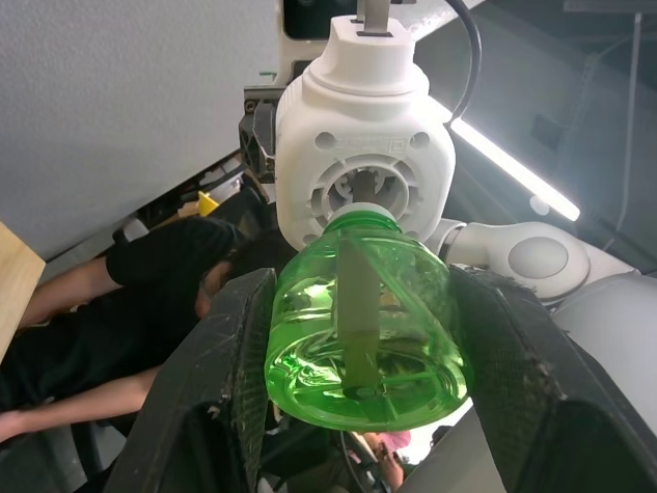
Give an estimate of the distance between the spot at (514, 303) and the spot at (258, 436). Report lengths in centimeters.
around 5 centimeters

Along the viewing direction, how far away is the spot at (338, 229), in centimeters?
around 10 centimeters

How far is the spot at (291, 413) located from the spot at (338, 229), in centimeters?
around 5 centimeters

